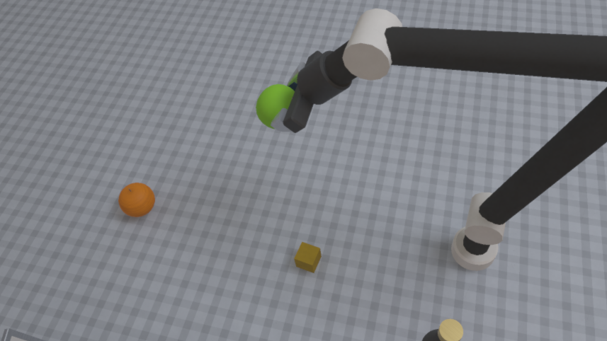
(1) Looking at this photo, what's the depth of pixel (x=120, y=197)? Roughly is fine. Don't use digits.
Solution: One hundred three centimetres
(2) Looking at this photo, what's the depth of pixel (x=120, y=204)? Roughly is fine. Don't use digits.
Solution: One hundred two centimetres
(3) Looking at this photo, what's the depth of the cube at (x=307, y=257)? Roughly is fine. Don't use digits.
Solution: Ninety-three centimetres
